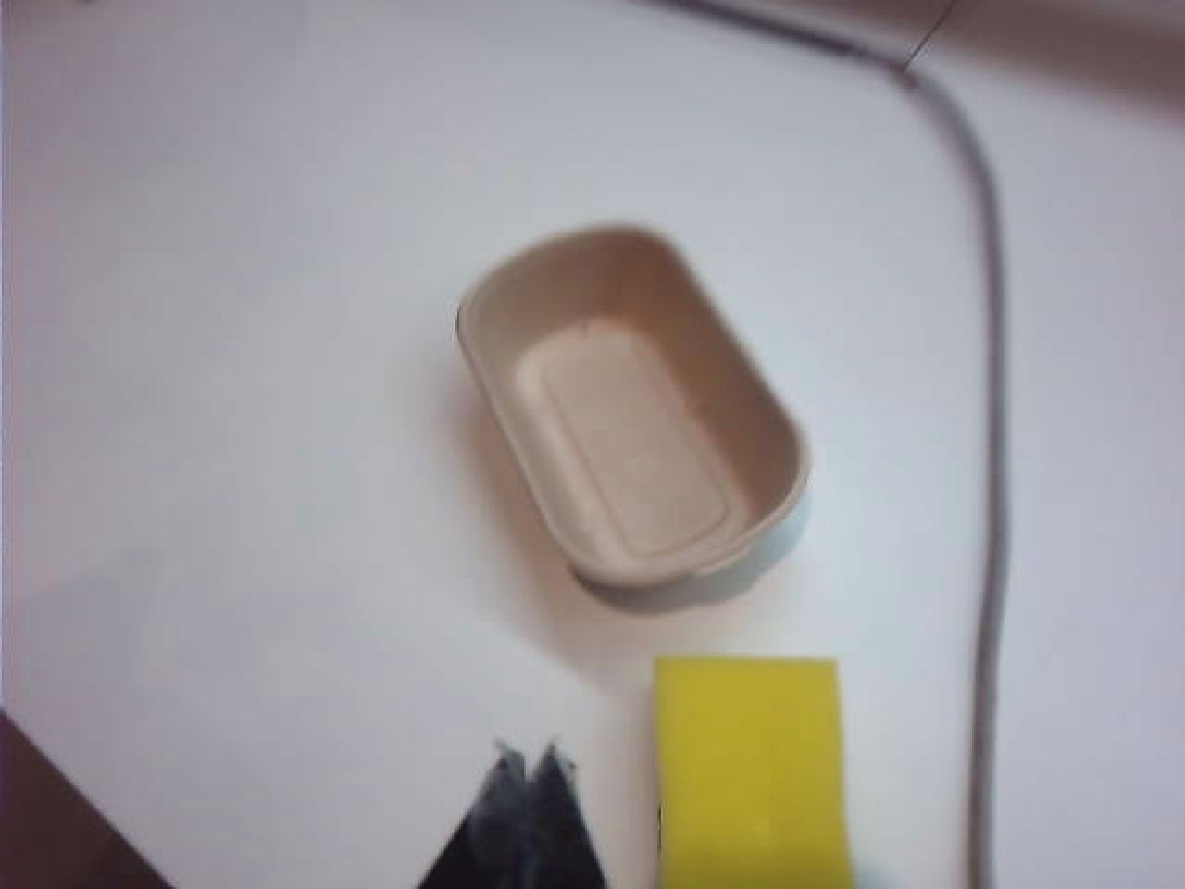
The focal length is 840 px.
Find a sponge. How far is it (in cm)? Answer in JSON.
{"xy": [748, 775], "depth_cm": 28.9}
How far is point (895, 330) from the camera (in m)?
0.421
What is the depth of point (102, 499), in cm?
43.2
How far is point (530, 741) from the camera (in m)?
0.338
